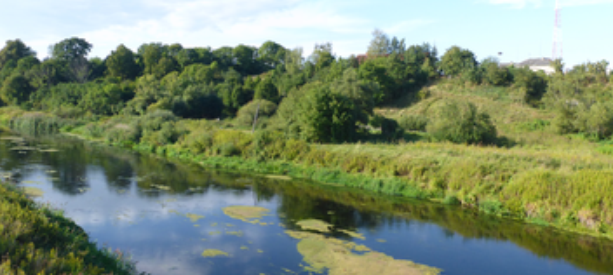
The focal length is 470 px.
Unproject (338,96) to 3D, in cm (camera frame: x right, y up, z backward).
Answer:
(196, 253, -2917)

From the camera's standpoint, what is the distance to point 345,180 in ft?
74.2

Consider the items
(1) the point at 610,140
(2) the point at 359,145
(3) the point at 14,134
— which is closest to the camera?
(2) the point at 359,145

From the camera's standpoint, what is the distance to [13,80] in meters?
74.9

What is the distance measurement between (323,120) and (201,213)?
13029mm

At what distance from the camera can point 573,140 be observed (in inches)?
1241

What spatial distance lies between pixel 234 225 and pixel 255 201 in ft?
13.0

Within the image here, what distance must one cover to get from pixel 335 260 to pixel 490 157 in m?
11.7

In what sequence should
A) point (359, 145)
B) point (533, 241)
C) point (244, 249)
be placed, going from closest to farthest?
point (244, 249)
point (533, 241)
point (359, 145)

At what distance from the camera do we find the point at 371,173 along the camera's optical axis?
2239cm

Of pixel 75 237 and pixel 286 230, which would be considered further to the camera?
pixel 286 230

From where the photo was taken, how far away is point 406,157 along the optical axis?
22000 mm

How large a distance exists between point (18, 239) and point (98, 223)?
6.24m

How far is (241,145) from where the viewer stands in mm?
28476

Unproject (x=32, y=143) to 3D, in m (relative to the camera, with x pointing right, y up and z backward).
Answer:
(-21.72, -0.49, -36.02)

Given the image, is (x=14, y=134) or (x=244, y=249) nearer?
(x=244, y=249)

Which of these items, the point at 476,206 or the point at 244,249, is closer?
the point at 244,249

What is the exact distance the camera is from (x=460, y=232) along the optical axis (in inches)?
591

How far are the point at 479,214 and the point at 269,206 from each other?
775 centimetres

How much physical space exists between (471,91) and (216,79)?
3653cm

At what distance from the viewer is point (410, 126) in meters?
37.1

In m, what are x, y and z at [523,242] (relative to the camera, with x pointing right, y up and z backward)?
(6.44, -3.15, -14.14)

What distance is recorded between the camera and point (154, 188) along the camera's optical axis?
20.0 metres
